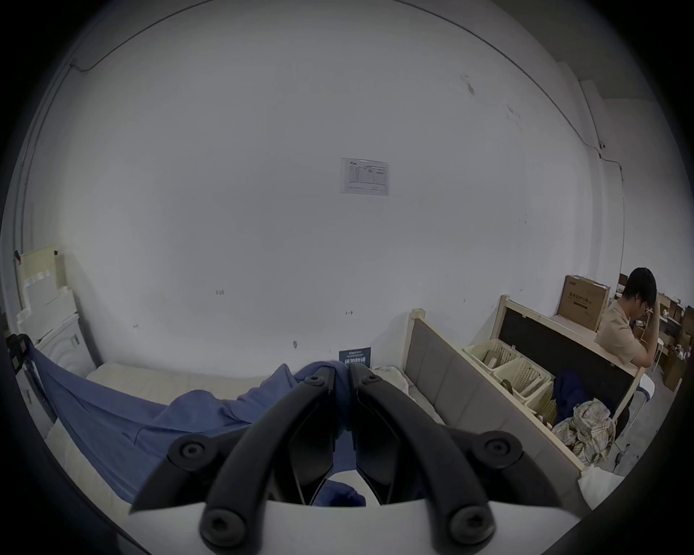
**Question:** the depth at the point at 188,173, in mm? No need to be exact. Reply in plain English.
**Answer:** The camera depth at the point at 188,173 is 660 millimeters.

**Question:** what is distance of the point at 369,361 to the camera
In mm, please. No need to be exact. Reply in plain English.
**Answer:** Measured from the camera, the point at 369,361 is 1080 millimeters away.

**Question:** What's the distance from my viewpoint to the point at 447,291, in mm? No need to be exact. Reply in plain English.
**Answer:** Relative to the camera, the point at 447,291 sits at a depth of 1085 millimeters.

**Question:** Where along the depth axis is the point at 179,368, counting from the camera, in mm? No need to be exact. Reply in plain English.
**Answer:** The depth of the point at 179,368 is 849 millimeters.

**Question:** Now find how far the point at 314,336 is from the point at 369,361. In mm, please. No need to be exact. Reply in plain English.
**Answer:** A straight line from the point at 369,361 to the point at 314,336 would be 352 millimeters long.

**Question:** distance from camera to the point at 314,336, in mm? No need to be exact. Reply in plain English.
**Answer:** Seen from the camera, the point at 314,336 lies at a depth of 973 millimeters.

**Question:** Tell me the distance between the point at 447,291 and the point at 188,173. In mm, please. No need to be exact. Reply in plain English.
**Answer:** Straight-line distance, the point at 447,291 to the point at 188,173: 1457 millimeters.

